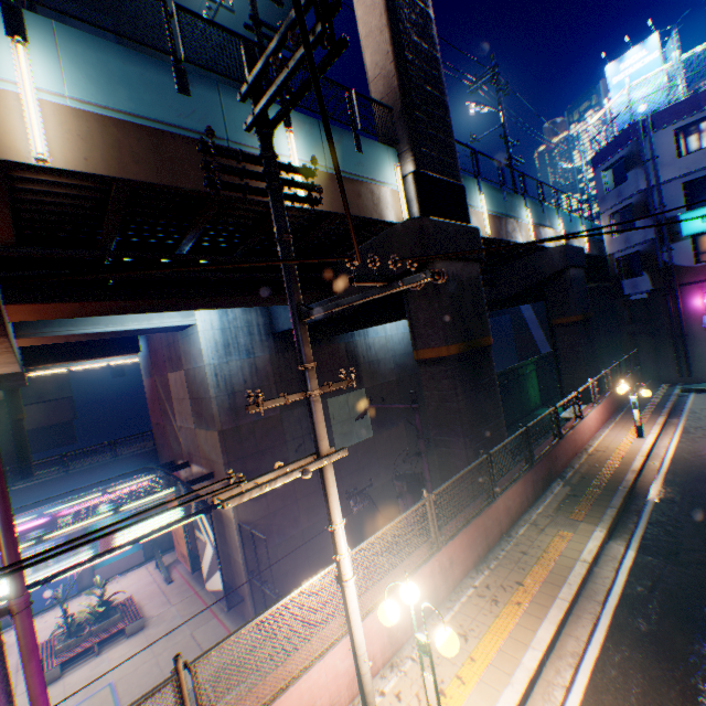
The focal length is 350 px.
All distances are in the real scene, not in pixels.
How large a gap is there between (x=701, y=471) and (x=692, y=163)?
18.2 m

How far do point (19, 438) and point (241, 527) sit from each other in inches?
915

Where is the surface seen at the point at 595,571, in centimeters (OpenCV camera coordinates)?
(530, 480, 773)

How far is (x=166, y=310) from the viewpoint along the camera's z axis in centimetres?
1140

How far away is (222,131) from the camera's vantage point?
7723 mm

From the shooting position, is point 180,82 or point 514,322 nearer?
point 180,82

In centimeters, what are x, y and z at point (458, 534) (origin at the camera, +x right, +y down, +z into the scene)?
(239, 411, 799)

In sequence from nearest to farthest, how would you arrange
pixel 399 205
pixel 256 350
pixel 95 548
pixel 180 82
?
pixel 180 82, pixel 399 205, pixel 256 350, pixel 95 548

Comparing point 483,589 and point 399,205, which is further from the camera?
point 399,205

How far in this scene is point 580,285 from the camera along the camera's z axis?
21656 mm

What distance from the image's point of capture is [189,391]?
701 inches

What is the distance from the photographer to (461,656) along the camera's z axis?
20.0 feet

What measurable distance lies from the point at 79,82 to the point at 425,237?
867cm

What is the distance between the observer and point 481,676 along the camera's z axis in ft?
18.7

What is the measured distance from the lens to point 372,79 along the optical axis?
12141 millimetres

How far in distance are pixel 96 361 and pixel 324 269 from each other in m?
22.7

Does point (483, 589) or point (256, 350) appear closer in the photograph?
point (483, 589)

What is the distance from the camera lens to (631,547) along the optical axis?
8.30 m

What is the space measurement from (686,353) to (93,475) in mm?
36435

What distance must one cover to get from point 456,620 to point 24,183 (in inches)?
454

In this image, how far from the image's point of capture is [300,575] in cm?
1758

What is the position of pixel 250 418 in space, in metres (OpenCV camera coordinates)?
(-4.84, 3.11, 16.75)

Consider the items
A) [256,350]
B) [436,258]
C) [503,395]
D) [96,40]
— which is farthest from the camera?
[503,395]
